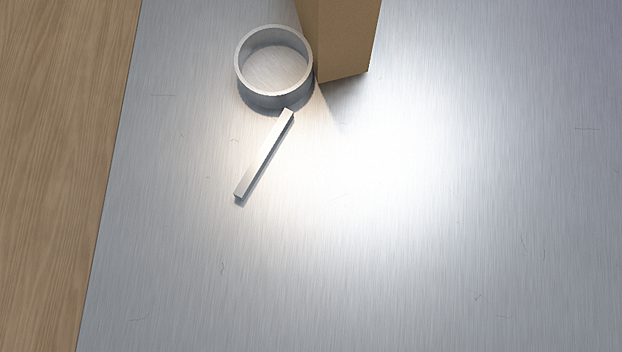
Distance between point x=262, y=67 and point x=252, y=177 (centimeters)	10
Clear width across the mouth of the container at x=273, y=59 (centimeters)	6
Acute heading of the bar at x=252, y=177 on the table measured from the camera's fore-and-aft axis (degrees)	30
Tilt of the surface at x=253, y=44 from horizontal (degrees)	89
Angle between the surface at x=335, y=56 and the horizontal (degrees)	90
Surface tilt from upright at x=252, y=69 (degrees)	90
